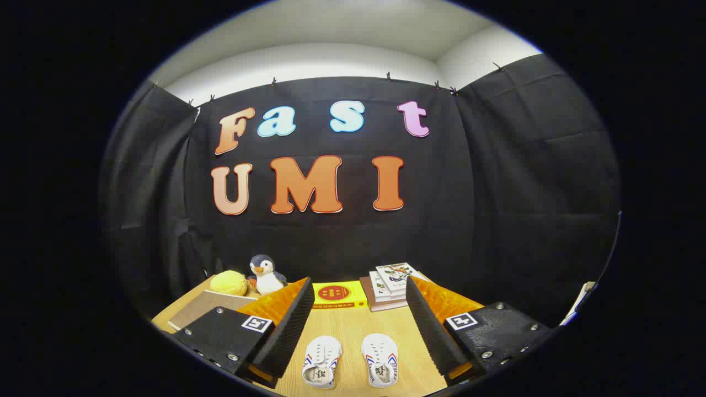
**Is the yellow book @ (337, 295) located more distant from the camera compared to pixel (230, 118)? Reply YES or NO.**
NO.

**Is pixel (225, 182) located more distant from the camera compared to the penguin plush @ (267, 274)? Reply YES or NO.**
YES.

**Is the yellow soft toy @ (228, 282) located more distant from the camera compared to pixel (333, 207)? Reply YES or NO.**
NO.

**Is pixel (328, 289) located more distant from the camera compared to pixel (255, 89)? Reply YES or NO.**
NO.

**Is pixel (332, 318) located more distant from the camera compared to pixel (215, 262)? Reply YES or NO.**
NO.

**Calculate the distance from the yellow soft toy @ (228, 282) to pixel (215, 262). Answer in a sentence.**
My estimate is 0.55 m.

